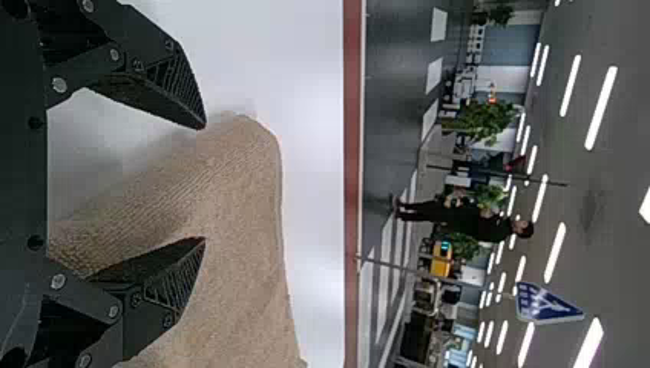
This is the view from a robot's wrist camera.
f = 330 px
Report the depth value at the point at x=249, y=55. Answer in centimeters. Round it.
around 29 centimeters

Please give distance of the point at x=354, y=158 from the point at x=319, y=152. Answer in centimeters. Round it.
around 278 centimeters

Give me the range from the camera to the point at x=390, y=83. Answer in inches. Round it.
around 155 inches

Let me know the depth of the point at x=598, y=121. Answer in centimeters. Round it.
around 509 centimeters

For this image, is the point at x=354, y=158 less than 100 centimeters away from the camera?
no

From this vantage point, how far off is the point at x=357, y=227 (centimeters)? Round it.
around 359 centimeters

